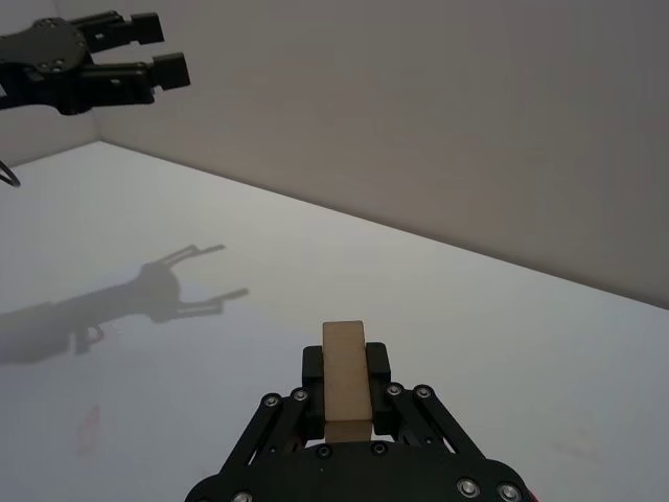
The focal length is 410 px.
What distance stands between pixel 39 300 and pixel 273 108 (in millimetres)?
318

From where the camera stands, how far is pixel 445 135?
1.292 feet

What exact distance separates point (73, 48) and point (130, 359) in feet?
0.725

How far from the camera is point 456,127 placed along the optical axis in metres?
0.385

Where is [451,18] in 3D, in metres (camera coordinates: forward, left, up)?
(0.343, -0.096, 0.196)

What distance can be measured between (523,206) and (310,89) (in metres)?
0.255

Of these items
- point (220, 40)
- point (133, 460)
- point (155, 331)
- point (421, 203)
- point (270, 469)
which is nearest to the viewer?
point (270, 469)

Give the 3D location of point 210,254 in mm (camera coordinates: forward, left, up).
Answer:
(436, 134, -4)

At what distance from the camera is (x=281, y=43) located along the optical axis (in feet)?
1.459

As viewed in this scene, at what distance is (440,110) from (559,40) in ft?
0.355

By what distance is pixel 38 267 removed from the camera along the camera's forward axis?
0.421m

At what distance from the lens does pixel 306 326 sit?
34.8 centimetres

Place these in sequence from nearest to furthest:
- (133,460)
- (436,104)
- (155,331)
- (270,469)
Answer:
(270,469)
(133,460)
(155,331)
(436,104)

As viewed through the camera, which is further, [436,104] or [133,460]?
[436,104]

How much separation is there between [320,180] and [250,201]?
10.0 centimetres

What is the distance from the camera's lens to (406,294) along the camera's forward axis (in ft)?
1.245

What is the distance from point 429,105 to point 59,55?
0.962ft

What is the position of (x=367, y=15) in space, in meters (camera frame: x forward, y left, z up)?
(0.380, -0.029, 0.220)

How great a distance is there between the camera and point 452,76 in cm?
36.5

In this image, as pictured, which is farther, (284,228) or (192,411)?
(284,228)

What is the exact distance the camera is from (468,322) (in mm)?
349

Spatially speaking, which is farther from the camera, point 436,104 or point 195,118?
point 195,118

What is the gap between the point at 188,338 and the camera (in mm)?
339
